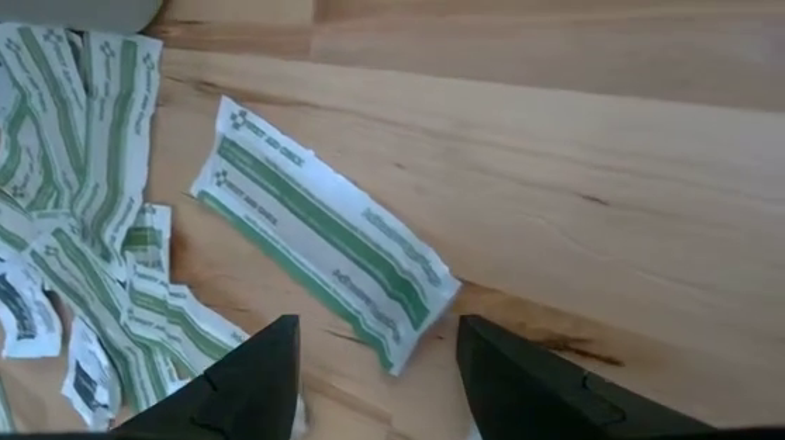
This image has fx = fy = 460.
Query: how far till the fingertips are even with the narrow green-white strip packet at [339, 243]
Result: 1.2 centimeters.
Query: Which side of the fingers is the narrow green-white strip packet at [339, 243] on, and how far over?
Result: 1.2 centimeters to the left.
